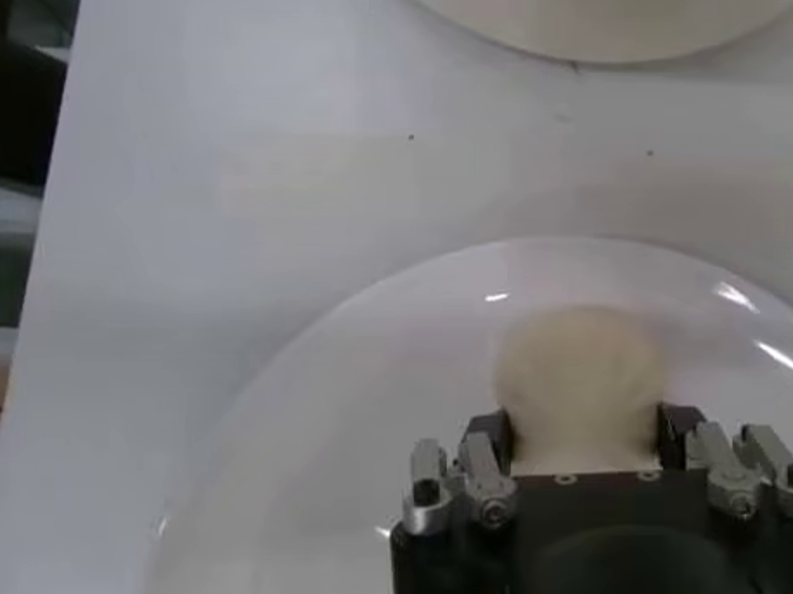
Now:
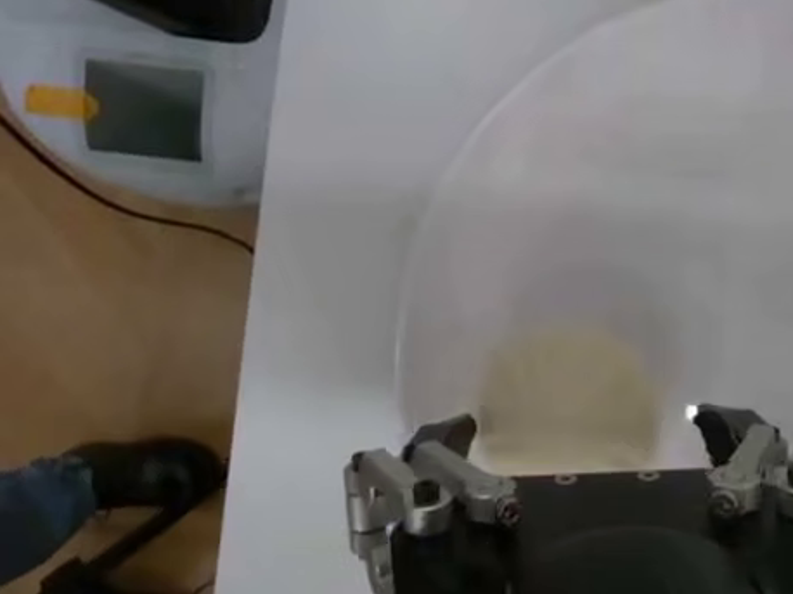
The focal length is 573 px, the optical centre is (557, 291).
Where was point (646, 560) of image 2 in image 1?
on the gripper
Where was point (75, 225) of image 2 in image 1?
out of view
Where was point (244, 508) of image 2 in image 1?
out of view
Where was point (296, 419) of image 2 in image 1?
out of view
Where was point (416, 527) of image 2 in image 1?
on the gripper
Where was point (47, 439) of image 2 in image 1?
out of view
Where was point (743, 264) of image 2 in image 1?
hidden
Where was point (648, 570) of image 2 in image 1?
on the gripper
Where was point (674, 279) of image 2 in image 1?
hidden
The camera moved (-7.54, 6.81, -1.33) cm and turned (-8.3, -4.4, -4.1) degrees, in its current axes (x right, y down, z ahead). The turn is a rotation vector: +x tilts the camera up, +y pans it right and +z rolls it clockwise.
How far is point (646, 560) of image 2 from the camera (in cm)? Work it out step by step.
Same point in image 1: it moves with the camera, so can't triangulate
Depth ≈ 12.6 cm
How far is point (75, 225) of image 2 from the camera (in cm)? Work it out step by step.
Same point in image 1: out of view, so can't triangulate
Depth ≈ 92.7 cm
